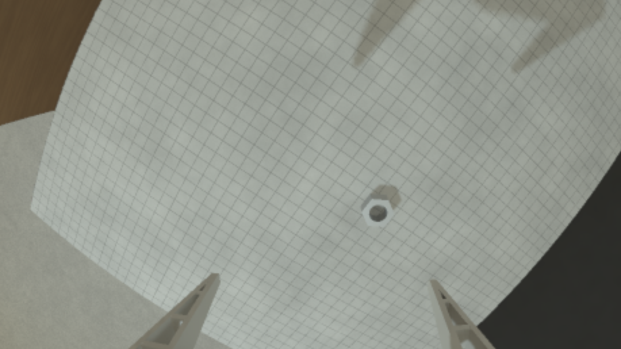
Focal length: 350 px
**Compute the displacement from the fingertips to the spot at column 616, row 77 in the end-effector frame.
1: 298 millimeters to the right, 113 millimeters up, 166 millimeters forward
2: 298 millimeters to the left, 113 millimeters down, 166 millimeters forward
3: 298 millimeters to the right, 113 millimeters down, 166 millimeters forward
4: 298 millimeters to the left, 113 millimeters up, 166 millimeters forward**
1: 298 millimeters to the right, 113 millimeters up, 166 millimeters forward

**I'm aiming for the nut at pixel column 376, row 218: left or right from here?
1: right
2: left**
1: right

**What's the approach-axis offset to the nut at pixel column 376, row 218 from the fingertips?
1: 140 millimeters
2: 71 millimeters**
1: 140 millimeters

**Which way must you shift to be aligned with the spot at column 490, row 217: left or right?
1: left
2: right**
2: right

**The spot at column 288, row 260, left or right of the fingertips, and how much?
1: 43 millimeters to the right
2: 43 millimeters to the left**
2: 43 millimeters to the left

